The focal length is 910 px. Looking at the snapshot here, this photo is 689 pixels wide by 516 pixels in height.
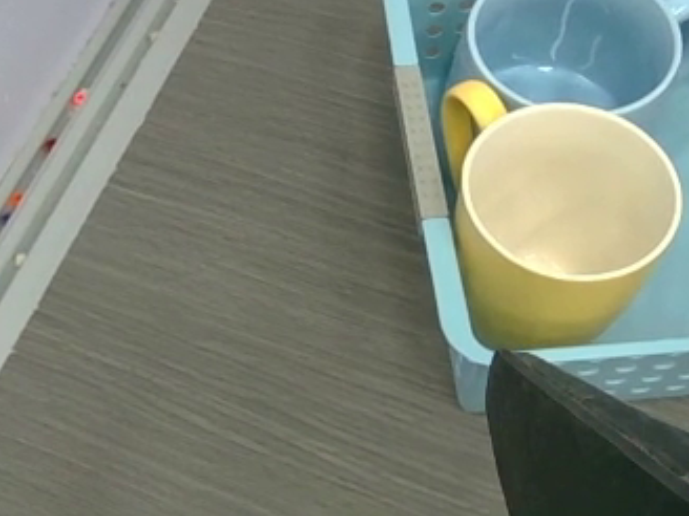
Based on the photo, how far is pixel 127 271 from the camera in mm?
452

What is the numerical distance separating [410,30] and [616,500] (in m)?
0.335

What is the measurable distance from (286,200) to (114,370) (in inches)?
4.90

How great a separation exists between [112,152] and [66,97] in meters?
0.095

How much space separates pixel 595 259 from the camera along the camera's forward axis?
1.174 ft

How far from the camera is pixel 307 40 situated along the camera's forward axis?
52.3 centimetres

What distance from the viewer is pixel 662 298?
44.3 cm

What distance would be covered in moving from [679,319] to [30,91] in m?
0.383

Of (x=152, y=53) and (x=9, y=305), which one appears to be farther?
(x=152, y=53)

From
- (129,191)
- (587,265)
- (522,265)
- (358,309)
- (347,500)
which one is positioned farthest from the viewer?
(129,191)

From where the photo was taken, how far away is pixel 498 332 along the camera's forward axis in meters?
0.379

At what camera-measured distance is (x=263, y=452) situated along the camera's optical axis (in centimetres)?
40.9

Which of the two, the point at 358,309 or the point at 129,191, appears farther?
the point at 129,191

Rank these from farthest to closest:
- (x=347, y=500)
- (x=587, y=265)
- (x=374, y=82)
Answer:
(x=374, y=82)
(x=347, y=500)
(x=587, y=265)

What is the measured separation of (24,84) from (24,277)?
0.459 feet

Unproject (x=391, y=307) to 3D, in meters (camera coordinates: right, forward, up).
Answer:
(0.021, 0.443, -0.024)

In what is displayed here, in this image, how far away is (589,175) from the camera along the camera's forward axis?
0.363 m

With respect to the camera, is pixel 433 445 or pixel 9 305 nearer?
pixel 433 445

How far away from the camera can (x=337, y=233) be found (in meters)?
0.462

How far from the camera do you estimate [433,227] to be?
1.198ft

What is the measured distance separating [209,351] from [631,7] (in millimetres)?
249

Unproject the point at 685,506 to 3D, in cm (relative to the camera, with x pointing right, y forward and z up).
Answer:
(3.2, 9.0, -2.4)

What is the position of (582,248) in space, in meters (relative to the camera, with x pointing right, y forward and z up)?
(0.089, 0.359, 0.004)
